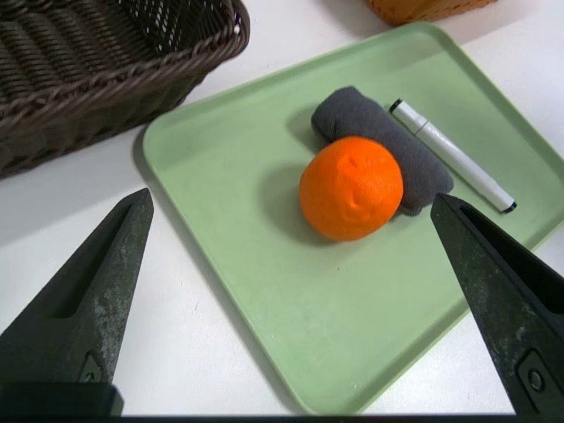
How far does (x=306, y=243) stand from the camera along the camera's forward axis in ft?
1.01

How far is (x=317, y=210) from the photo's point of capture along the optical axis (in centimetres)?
27.3

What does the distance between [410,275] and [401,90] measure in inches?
7.99

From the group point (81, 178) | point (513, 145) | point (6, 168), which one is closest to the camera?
point (6, 168)

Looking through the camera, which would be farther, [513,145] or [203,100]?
[513,145]

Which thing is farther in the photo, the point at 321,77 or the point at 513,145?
the point at 513,145

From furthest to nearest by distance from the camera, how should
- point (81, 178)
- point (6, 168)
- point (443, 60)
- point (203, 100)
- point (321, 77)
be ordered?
point (443, 60) > point (321, 77) > point (203, 100) > point (81, 178) > point (6, 168)

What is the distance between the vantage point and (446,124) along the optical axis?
0.41 m

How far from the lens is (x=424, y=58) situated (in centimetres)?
44.2

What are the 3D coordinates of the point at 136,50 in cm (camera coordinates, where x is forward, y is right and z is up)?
(32.5, -12.8, 14.1)

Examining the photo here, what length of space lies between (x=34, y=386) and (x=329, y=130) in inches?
11.50

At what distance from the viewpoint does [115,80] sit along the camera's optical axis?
211mm

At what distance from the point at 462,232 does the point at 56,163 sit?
0.937ft

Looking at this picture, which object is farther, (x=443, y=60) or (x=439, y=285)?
(x=443, y=60)

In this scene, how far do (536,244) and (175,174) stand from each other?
0.34 metres

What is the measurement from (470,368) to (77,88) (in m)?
0.34

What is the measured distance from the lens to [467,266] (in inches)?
4.10

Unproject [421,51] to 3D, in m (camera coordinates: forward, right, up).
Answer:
(0.445, 0.160, 0.185)

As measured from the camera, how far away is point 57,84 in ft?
0.96

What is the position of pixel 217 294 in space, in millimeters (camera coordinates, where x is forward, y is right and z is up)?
(274, -48, -61)

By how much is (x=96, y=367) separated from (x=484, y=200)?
1.260 ft

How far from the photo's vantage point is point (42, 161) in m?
0.27

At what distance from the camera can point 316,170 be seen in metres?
0.27
